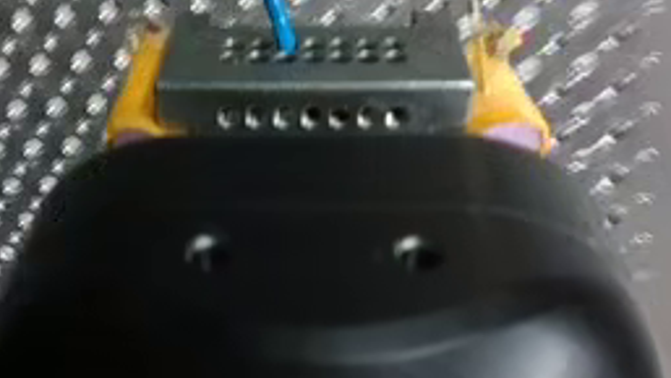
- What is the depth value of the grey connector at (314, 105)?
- roughly 12.0cm
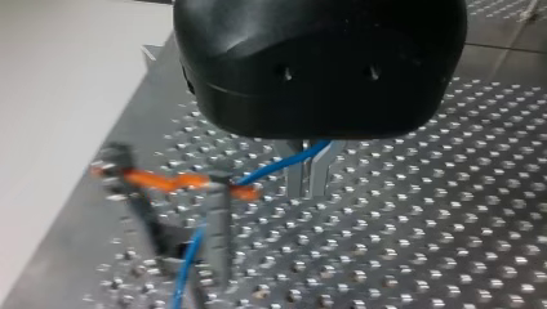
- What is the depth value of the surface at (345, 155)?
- roughly 31.9cm
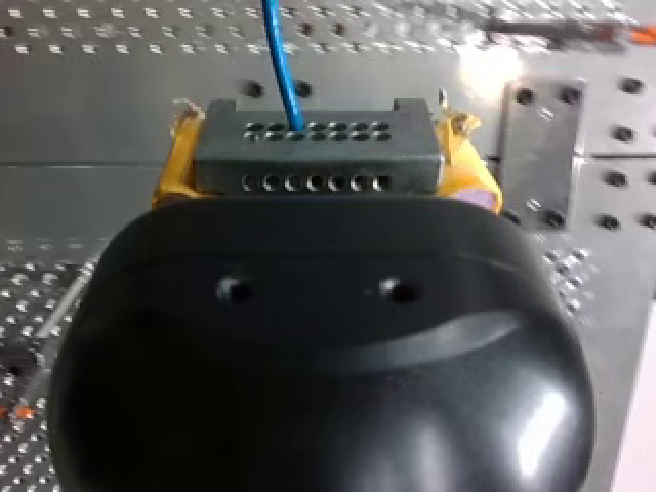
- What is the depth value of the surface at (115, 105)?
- roughly 38.0cm
